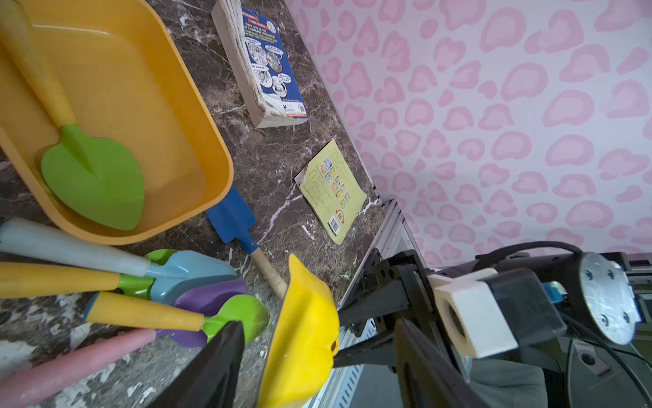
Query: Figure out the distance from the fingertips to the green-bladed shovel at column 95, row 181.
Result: Around 28.2cm, I'd say.
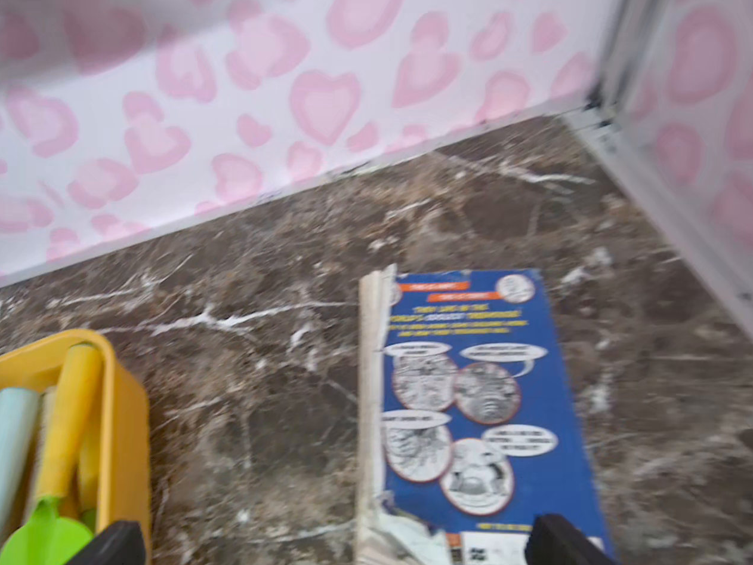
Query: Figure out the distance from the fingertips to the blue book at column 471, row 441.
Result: Around 16.6cm, I'd say.
